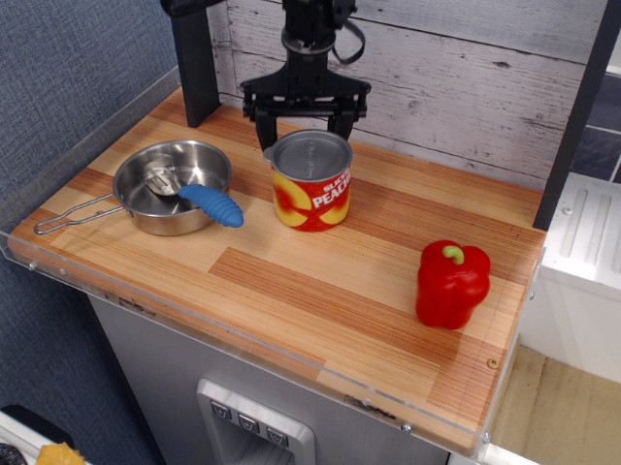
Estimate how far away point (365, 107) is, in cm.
48.0
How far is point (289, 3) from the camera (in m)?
0.402
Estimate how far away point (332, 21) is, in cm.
40.7
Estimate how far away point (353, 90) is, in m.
0.463
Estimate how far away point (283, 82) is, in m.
0.465
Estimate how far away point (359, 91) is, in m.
0.464
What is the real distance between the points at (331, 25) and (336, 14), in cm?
1.6
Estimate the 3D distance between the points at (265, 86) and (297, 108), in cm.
3.3
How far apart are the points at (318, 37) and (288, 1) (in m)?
0.031
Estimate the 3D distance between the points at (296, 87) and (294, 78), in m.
0.008
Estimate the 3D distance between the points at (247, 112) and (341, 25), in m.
0.107
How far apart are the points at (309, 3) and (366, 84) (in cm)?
9.3
